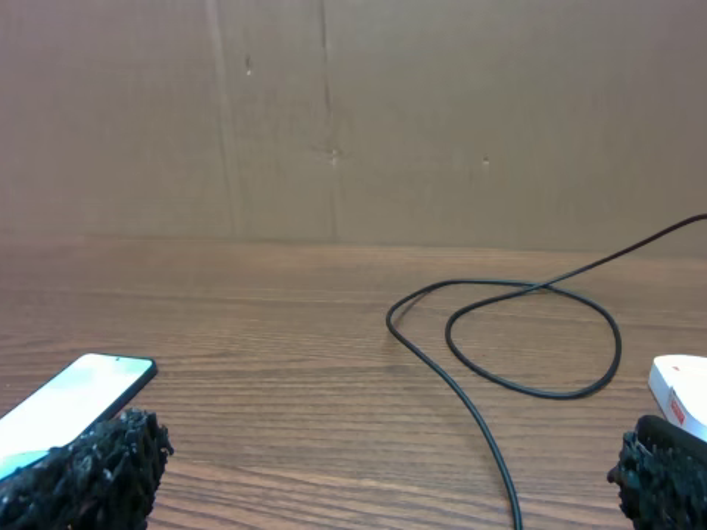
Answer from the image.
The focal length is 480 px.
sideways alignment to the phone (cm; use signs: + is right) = -25.0
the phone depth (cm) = 36.5
